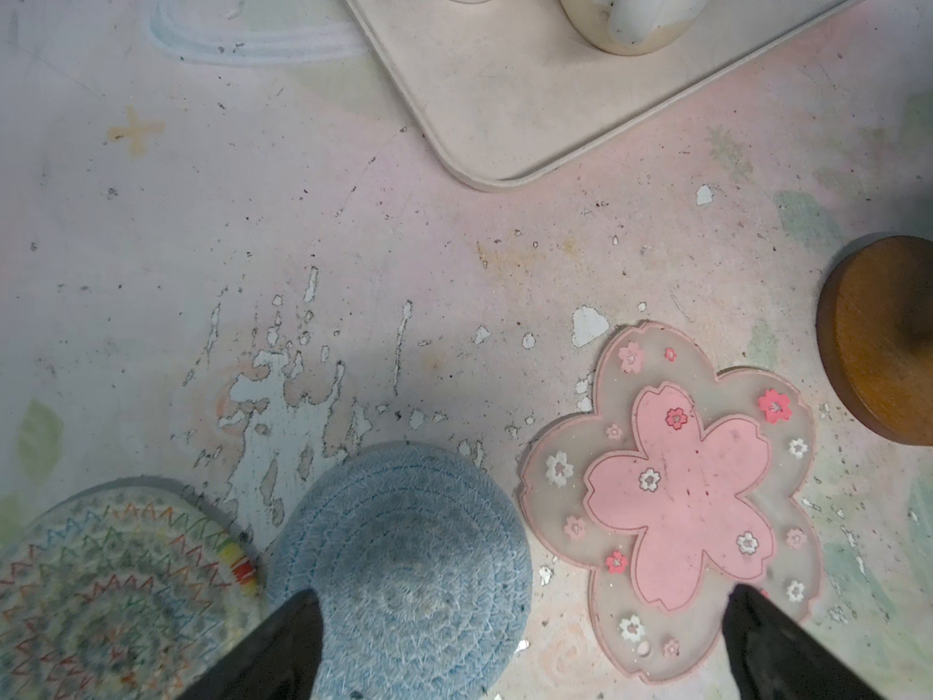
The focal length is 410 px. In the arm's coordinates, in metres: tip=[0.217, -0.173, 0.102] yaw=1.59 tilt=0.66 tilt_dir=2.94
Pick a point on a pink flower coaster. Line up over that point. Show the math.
Pink flower coaster: pixel (661, 482)
Going straight down, the gripper lands at: (484, 523)
Offset right in the picture ~ 0.086 m
Offset up in the picture ~ 0.014 m
Picture right, in the arm's axes = (cos(yaw), sin(yaw)) = (cos(1.59), sin(1.59)) = (-0.019, 1.000)
Picture up, in the arm's axes = (-sin(yaw), cos(yaw)) = (-1.000, -0.019)
Move = offset right * picture right + offset up * picture up = 0.086 * (-0.019, 1.000) + 0.014 * (-1.000, -0.019) = (-0.016, 0.086) m
Target = tip + move = (0.217, -0.173) + (-0.016, 0.086) = (0.201, -0.087) m
Distance to move = sqrt((-0.016)**2 + 0.086**2) = 0.087 m
Lined up to begin with (within 0.02 m)? 0.087 >= 0.02, so no
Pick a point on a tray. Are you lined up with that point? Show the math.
Tray: pixel (514, 95)
Going straight down, the gripper lands at: (484, 523)
Offset right in the picture ~ 0.013 m
Offset up in the picture ~ 0.203 m
Picture right, in the arm's axes = (cos(yaw), sin(yaw)) = (cos(1.59), sin(1.59)) = (-0.019, 1.000)
Picture up, in the arm's axes = (-sin(yaw), cos(yaw)) = (-1.000, -0.019)
Move = offset right * picture right + offset up * picture up = 0.013 * (-0.019, 1.000) + 0.203 * (-1.000, -0.019) = (-0.203, 0.009) m
Target = tip + move = (0.217, -0.173) + (-0.203, 0.009) = (0.014, -0.164) m
Distance to move = sqrt((-0.203)**2 + 0.009**2) = 0.203 m
Lined up (within 0.02 m)? 0.203 >= 0.02, so no
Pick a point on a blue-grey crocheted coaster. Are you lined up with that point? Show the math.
Blue-grey crocheted coaster: pixel (404, 540)
Going straight down, the gripper lands at: (484, 523)
Offset right in the picture ~ -0.035 m
Offset up in the picture ~ -0.005 m
Picture right, in the arm's axes = (cos(yaw), sin(yaw)) = (cos(1.59), sin(1.59)) = (-0.019, 1.000)
Picture up, in the arm's axes = (-sin(yaw), cos(yaw)) = (-1.000, -0.019)
Move = offset right * picture right + offset up * picture up = -0.035 * (-0.019, 1.000) + (-0.005) * (-1.000, -0.019) = (0.006, -0.035) m
Target = tip + move = (0.217, -0.173) + (0.006, -0.035) = (0.223, -0.208) m
Distance to move = sqrt(0.006**2 + (-0.035)**2) = 0.036 m
Lined up (within 0.02 m)? 0.036 >= 0.02, so no
